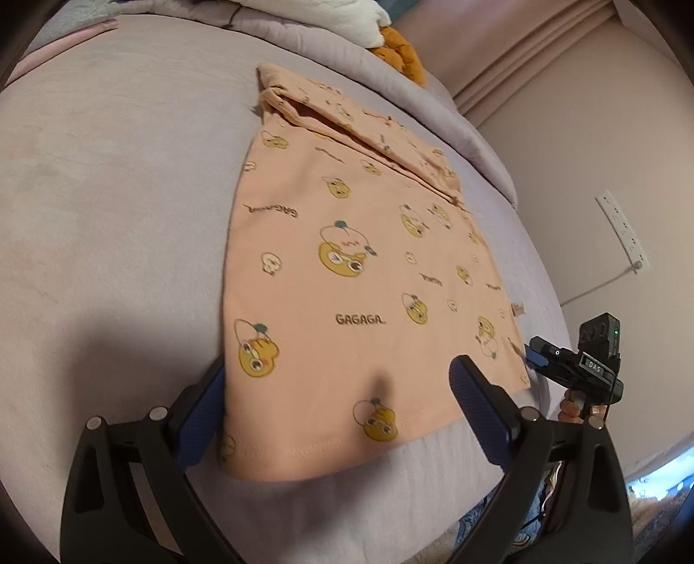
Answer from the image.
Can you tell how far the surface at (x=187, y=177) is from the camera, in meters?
Depth: 0.143 meters.
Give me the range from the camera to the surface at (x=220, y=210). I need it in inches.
5.9 inches from the camera.
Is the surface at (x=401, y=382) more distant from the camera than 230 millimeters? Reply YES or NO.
NO
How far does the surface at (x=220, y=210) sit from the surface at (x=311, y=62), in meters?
Best guess: 0.499 meters.
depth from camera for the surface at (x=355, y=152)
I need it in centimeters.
Estimated at 28.1 centimeters.
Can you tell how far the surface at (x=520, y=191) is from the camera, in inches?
It's 46.0 inches away.
